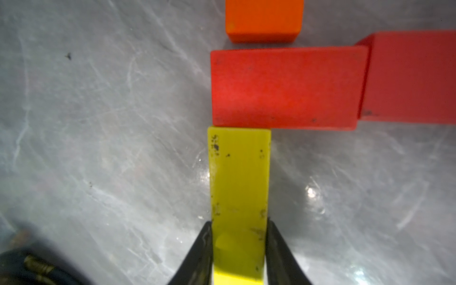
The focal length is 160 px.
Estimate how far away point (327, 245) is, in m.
0.093
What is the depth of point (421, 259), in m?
0.087
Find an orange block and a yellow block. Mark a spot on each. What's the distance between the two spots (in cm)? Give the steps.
Orange block: pixel (260, 21), depth ≈ 6.1 cm
Yellow block: pixel (239, 147), depth ≈ 7.1 cm
Difference in the image plane ≈ 4.6 cm
Depth difference = 7.1 − 6.1 = 1.0 cm
Distance = √(difference in the image plane² + depth difference²) = √(4.6² + 1.0²) = 4.7 cm
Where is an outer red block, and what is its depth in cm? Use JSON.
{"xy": [410, 82], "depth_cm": 5.8}
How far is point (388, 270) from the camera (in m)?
0.091
